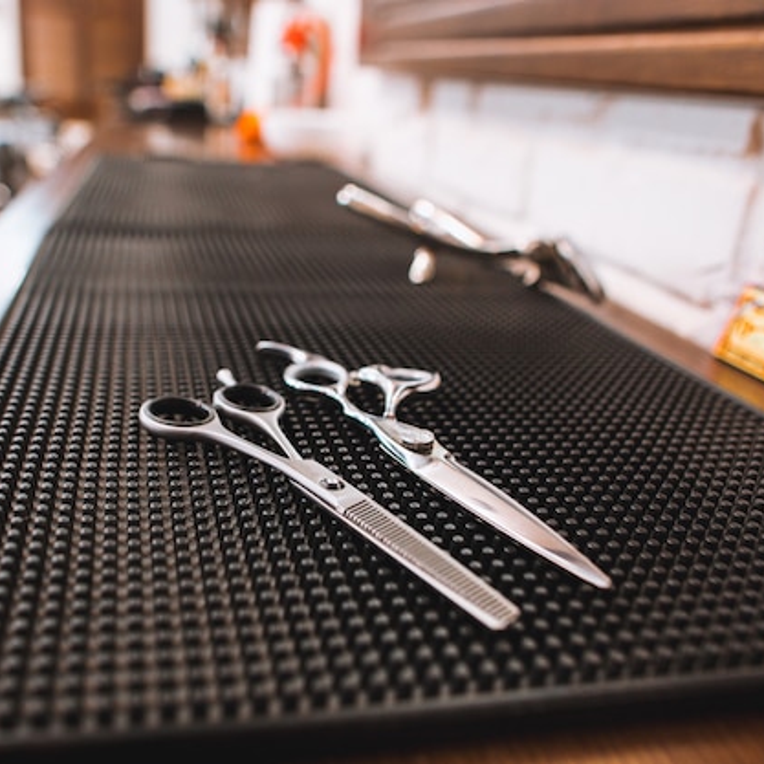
A string stretched from the scissor blade at (405, 546) to the scissor handle at (398, 383) would measure 0.130 m.
The stainless steel blade at (506, 515) and the scissor handle at (398, 383) differ in depth, and the closer of them is the stainless steel blade.
In the real scene, the pair of scissors at (325, 488) and the stainless steel blade at (506, 515) are separated by 0.057 m, point to point.
